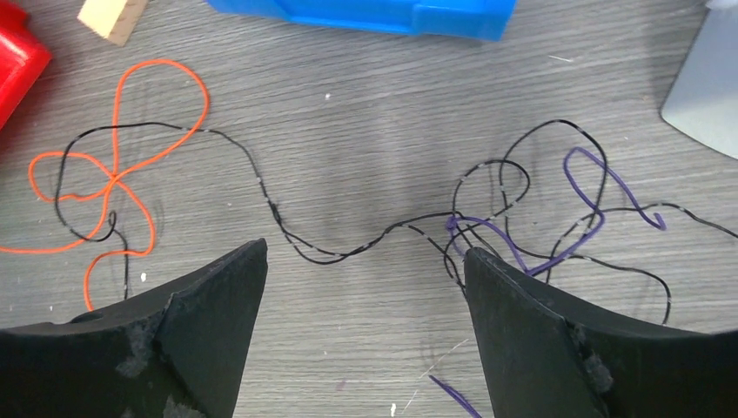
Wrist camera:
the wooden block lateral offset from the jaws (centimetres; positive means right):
-15.6
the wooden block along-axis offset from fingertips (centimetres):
15.4
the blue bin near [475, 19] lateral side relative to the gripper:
right
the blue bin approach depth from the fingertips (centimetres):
8.6
